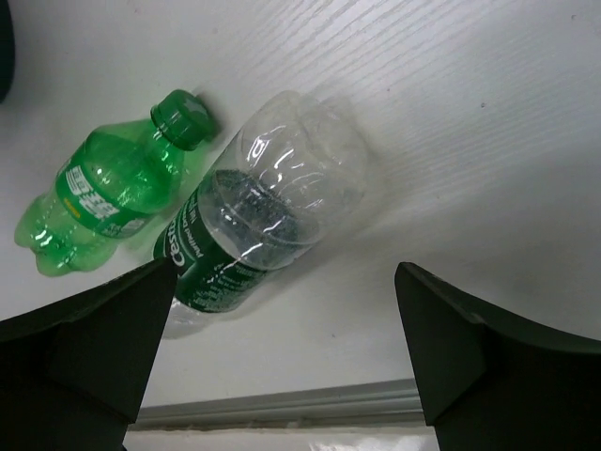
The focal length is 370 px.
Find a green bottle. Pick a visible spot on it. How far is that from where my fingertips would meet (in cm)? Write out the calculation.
Where the fingertips would meet: at (285, 272), depth ≈ 14.9 cm
Green bottle: at (122, 178), depth ≈ 21.1 cm
Ahead = object depth − fingertip depth = 21.1 − 14.9 = 6.2 cm
Right of the fingertips ≈ -9.6 cm
Down from the fingertips ≈ -4.7 cm
Distance = √(ahead² + right² + down²) = √(6.2² + (-9.6)² + (-4.7)²) = 12.4 cm
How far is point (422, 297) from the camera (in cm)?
12.2
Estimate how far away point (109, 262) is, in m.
0.330
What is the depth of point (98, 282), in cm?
35.2
